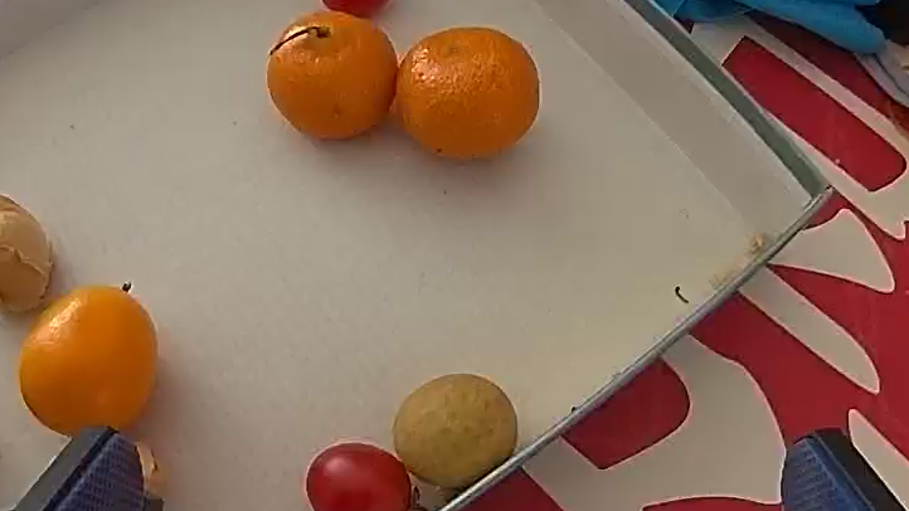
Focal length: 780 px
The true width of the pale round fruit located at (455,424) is 1 in.
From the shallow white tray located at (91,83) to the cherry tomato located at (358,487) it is 6 in.
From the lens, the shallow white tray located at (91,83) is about 9 in away.
